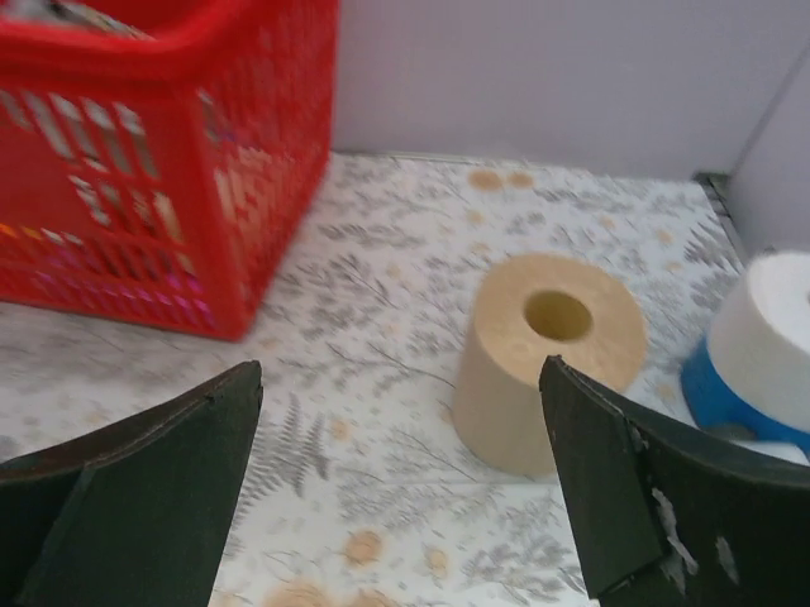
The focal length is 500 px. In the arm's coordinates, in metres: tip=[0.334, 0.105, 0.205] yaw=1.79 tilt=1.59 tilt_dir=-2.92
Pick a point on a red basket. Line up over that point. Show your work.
Red basket: pixel (152, 165)
Where the gripper would land: (389, 558)
Error right in the picture ≈ -0.127 m
Error up in the picture ≈ 0.136 m
Picture right, in the arm's axes = (cos(yaw), sin(yaw)) = (cos(1.79), sin(1.79)) = (-0.217, 0.976)
Picture up, in the arm's axes = (-sin(yaw), cos(yaw)) = (-0.976, -0.217)
Move = error right × picture right + error up × picture up = -0.127 × (-0.217, 0.976) + 0.136 × (-0.976, -0.217) = (-0.105, -0.153) m
Target = tip + move = (0.334, 0.105) + (-0.105, -0.153) = (0.229, -0.048) m
Length of the move = √((-0.105)² + (-0.153)²) = 0.186 m
Already lined up (within 0.02 m)? 0.186 ≥ 0.02, so no
